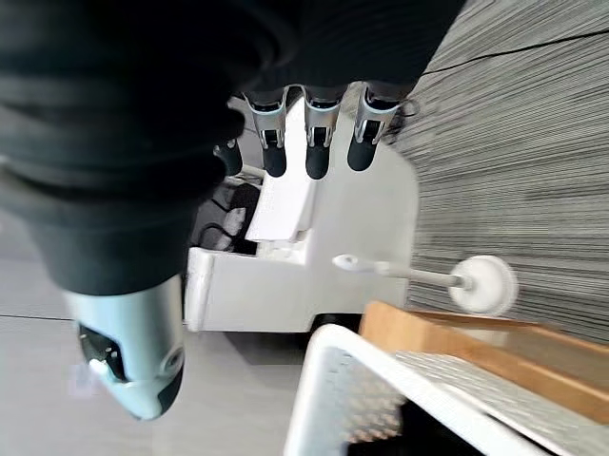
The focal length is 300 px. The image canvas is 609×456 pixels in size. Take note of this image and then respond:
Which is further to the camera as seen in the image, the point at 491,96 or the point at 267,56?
the point at 491,96

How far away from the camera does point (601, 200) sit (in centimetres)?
52.7

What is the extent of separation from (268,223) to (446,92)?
2.130 feet

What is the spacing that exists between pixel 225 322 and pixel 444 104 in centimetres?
86.3

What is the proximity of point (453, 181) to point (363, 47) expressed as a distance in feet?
2.813

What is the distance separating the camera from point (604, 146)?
0.535m

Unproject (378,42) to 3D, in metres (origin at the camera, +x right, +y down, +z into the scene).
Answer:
(0.022, -0.049, 0.073)

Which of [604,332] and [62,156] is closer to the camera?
[62,156]

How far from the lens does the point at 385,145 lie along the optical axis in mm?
779

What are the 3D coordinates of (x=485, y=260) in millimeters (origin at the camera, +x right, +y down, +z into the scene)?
(449, 42, 690)

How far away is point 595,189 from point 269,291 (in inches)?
24.99

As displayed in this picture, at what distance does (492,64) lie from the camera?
0.772 metres

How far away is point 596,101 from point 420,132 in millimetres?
435

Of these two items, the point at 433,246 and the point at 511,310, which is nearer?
the point at 511,310

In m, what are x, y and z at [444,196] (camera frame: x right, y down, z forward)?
(0.426, -0.127, 0.827)

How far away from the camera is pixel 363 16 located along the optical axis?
0.215ft

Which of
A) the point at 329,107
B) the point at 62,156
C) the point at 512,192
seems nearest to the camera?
the point at 62,156

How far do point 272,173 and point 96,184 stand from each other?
14.2cm

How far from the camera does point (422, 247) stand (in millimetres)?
858

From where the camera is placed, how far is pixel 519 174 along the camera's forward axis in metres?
0.663

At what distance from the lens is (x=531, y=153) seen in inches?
25.51

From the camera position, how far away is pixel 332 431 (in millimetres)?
258

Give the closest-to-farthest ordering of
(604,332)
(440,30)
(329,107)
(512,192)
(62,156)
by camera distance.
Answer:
(62,156) < (440,30) < (329,107) < (604,332) < (512,192)
